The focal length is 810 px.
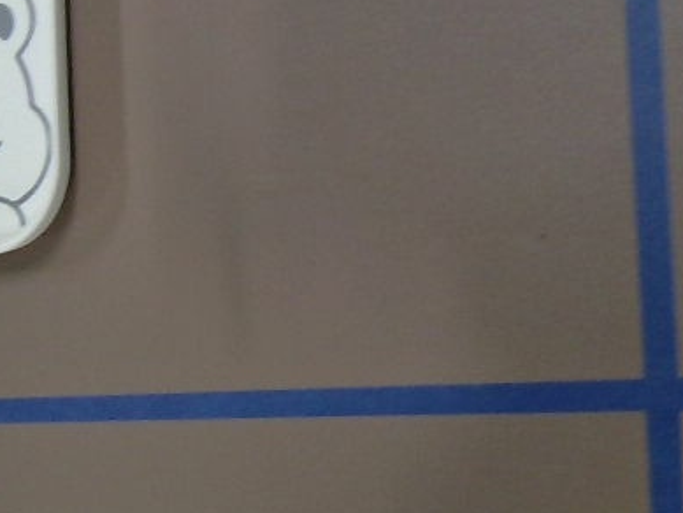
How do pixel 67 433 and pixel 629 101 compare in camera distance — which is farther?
pixel 67 433

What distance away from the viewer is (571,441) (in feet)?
0.862

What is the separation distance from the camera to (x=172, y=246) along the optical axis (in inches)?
12.05

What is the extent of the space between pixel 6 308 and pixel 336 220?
14.4 centimetres

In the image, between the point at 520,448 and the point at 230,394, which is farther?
the point at 230,394

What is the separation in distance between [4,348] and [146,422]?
7.1cm

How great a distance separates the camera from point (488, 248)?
0.273m

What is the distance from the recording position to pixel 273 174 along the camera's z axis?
0.971ft

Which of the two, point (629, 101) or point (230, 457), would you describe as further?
point (230, 457)

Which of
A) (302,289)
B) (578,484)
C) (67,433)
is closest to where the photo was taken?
(578,484)

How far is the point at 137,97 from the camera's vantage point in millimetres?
313

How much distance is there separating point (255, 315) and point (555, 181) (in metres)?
0.115

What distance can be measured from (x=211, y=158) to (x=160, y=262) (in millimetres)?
44

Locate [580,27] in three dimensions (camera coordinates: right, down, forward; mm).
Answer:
(77, -74, 268)

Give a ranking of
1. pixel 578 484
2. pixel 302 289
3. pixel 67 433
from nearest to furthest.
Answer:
pixel 578 484, pixel 302 289, pixel 67 433

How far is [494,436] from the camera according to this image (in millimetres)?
270

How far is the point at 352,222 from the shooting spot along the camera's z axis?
287 millimetres

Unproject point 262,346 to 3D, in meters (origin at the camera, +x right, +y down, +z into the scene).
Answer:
(-0.029, 0.033, 0.294)

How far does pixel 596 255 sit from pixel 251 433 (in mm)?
135

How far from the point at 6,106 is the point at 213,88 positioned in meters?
0.091

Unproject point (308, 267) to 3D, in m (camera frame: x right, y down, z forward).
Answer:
(-0.012, 0.004, 0.291)

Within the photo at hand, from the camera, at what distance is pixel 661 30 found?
10.28 inches

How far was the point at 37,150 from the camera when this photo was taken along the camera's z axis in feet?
1.047
